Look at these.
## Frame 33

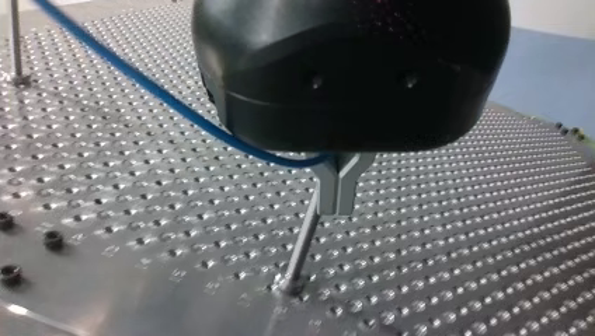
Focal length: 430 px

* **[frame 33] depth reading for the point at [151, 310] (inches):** 8
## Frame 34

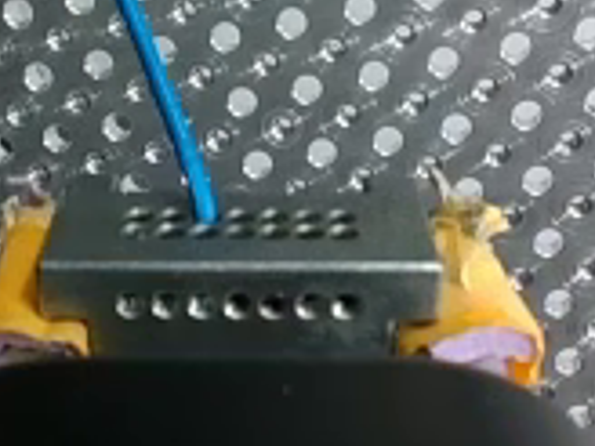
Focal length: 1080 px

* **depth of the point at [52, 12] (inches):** 13
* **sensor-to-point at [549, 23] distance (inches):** 12
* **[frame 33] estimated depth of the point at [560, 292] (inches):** 13
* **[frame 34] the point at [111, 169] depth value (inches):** 13
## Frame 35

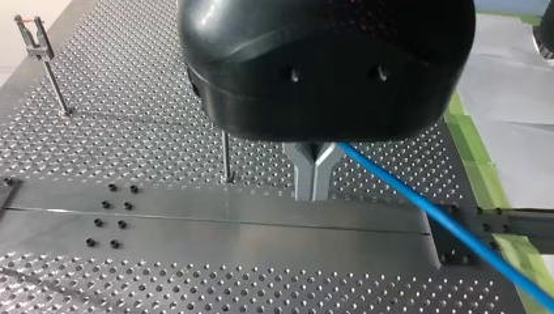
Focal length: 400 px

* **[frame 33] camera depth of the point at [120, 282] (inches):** 9
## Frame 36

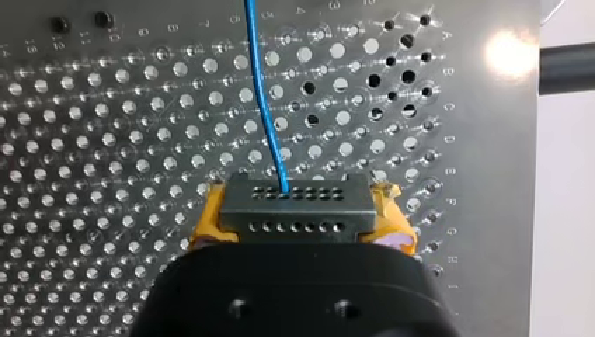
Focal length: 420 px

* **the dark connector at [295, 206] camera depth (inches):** 5
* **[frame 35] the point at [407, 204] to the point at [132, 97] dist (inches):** 20
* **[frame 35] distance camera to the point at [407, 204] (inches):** 23
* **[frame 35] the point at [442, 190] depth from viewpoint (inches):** 24
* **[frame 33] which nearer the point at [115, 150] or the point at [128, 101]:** point at [115, 150]
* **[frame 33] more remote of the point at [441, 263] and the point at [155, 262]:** point at [441, 263]
